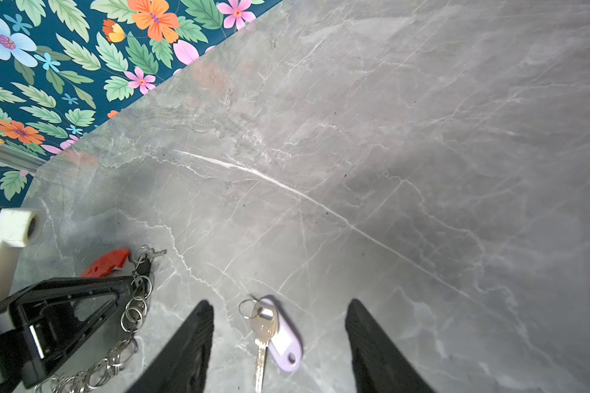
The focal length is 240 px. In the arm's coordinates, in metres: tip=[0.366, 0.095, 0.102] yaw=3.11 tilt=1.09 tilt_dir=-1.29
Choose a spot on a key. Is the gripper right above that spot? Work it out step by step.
Key: at (264, 316)
Going straight down, the gripper lands at: (343, 316)
Gap right in the picture ≈ -0.059 m
Gap up in the picture ≈ 0.001 m
Picture right, in the arm's axes = (cos(yaw), sin(yaw)) = (cos(3.11), sin(3.11)) = (-1.000, 0.032)
Picture up, in the arm's axes = (-sin(yaw), cos(yaw)) = (-0.032, -1.000)
Move = gap right * picture right + gap up * picture up = -0.059 * (-1.000, 0.032) + 0.001 * (-0.032, -1.000) = (0.059, -0.003) m
New position = tip + move = (0.366, 0.095) + (0.059, -0.003) = (0.425, 0.092) m
Length of the move = sqrt(0.059^2 + (-0.003)^2) = 0.059 m
Lined up (within 0.02 m)? 0.059 >= 0.02, so no
